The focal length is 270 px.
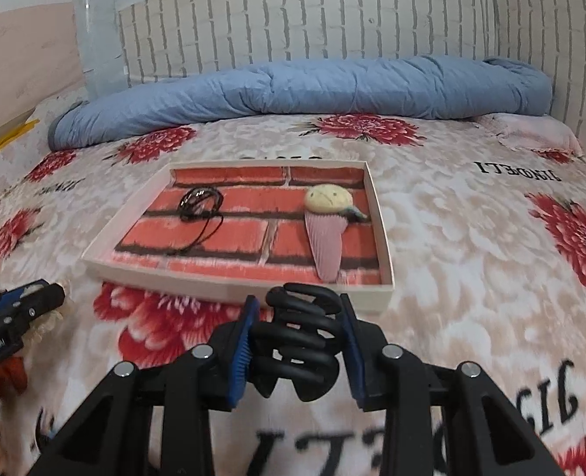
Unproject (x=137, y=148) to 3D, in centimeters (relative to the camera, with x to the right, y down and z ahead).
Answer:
(-43.1, -24.4, 62.6)

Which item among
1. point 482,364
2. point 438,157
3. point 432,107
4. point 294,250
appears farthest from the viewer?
point 432,107

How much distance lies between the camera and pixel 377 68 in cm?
68.7

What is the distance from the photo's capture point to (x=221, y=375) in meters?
0.069

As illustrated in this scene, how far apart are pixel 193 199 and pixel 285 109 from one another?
1.611ft

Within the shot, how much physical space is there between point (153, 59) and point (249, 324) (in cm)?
139.6

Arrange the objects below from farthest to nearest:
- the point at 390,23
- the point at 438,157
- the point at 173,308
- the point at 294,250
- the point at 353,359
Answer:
1. the point at 390,23
2. the point at 438,157
3. the point at 294,250
4. the point at 173,308
5. the point at 353,359

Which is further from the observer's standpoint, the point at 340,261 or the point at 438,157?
the point at 438,157

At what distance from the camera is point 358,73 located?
0.682 m

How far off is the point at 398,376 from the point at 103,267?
292mm

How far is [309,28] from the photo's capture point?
877 millimetres

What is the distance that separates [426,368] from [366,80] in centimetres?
79.5

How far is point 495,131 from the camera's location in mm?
573

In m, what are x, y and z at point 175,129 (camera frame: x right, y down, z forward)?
(-0.351, -0.320, 0.702)

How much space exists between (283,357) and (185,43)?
4.374 feet

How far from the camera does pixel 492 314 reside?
0.190 meters

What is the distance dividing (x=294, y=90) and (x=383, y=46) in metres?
0.599

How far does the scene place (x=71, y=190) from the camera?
0.478m

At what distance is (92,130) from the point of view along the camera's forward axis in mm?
744

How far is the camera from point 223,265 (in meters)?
0.273

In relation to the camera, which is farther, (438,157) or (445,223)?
(438,157)

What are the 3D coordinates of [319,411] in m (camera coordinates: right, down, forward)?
(0.018, 0.121, 0.159)

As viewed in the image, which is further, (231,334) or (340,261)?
(340,261)
